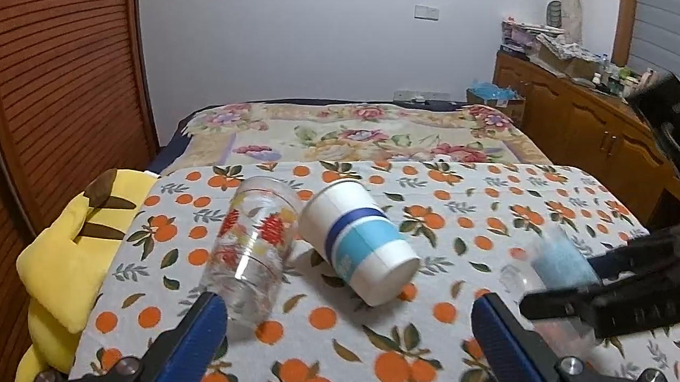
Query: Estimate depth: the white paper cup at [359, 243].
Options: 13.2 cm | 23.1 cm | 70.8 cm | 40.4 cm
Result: 23.1 cm
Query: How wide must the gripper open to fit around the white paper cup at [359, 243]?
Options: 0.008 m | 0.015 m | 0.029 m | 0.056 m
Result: 0.056 m
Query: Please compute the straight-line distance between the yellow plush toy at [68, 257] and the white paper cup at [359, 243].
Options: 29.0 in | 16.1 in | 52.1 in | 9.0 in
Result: 16.1 in
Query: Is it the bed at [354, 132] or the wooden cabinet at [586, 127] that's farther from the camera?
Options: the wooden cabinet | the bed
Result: the wooden cabinet
